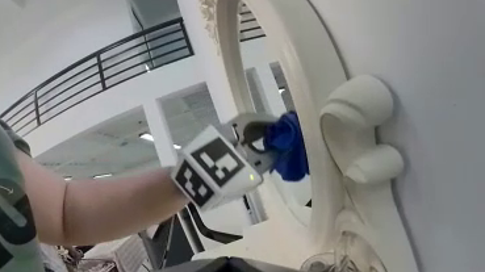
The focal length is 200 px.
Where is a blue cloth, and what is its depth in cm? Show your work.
Position in the image: (284, 137)
Edge pixels: (278, 121), (293, 180)
Apparent span = sqrt((293 - 278)^2 + (180 - 121)^2) = 61 px
Physical span ≈ 9.5 cm
Distance from the camera = focal length * physical span / apparent span = 200 * 9.5 / 61 = 31.1 cm
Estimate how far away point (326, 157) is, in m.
0.173
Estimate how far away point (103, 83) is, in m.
2.993
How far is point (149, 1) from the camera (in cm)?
311.2
